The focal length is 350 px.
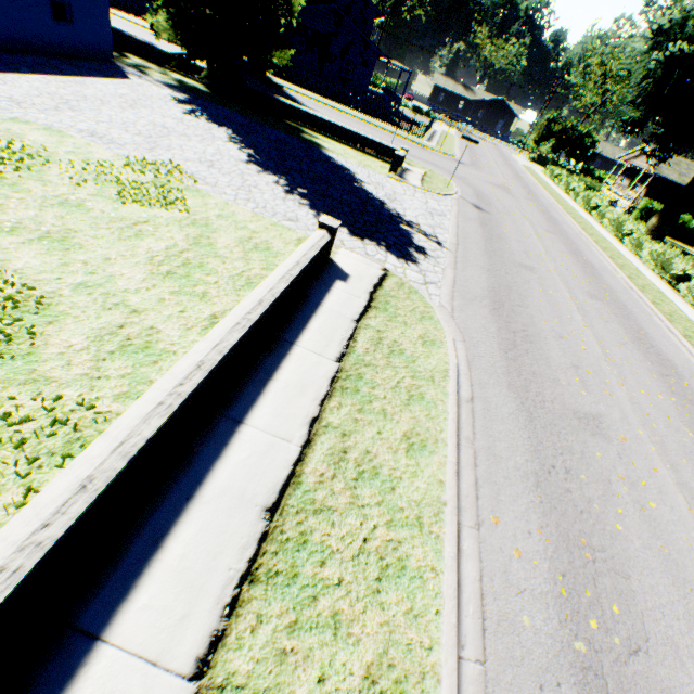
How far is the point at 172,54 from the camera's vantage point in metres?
17.2

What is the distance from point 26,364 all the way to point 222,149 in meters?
11.0

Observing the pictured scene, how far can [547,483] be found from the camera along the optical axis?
5391mm

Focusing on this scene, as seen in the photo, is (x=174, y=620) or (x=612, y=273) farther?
(x=612, y=273)

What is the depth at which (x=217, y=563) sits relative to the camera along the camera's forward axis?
127 inches

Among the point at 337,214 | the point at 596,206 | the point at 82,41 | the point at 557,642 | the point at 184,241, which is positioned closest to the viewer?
the point at 557,642

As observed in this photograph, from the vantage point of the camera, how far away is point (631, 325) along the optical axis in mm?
12109

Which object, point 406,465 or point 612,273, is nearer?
point 406,465

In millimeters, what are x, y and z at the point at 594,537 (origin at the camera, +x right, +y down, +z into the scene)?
(3501, 2689, 4902)

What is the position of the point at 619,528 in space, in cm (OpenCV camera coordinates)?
(406, 270, 516)

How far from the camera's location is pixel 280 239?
8.63m

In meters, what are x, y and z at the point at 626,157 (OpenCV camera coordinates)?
(35.31, -23.93, 43.88)

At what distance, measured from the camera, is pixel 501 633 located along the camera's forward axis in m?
3.63

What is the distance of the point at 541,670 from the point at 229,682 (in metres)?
3.05

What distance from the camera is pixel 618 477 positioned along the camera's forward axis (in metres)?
5.99

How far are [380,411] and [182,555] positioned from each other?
303 cm

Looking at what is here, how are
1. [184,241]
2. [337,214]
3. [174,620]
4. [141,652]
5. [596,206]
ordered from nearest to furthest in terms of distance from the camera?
1. [141,652]
2. [174,620]
3. [184,241]
4. [337,214]
5. [596,206]

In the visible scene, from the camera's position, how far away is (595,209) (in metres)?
29.8

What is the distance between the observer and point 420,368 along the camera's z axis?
20.9ft

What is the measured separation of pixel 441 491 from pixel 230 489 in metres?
2.65

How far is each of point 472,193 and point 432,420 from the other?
19410mm

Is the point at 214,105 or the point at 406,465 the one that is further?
the point at 214,105

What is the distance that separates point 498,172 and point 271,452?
36044mm
